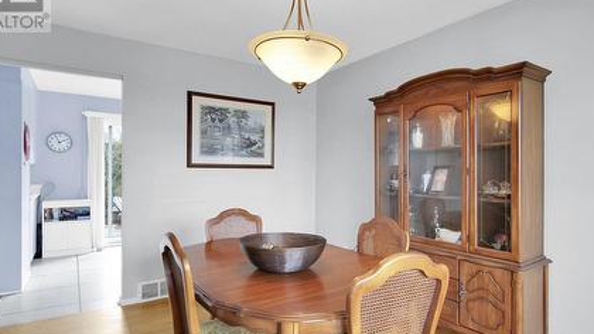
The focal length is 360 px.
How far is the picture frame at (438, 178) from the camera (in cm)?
268.3
